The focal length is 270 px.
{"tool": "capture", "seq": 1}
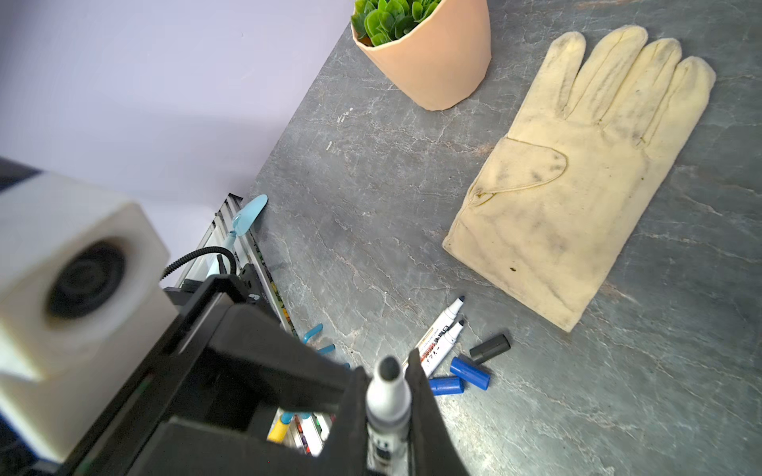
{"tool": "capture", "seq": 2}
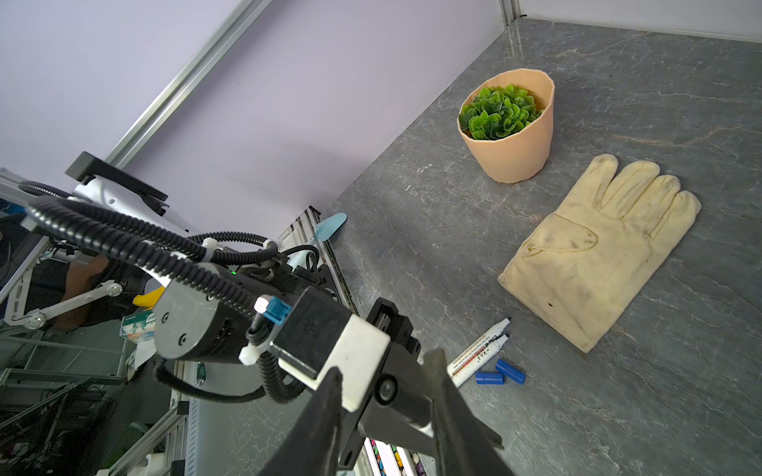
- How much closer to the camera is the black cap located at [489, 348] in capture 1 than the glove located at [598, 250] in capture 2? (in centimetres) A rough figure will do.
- 12 cm.
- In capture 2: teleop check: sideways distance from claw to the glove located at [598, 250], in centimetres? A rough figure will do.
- 29 cm to the right.
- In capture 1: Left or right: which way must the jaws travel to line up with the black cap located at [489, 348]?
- Right.
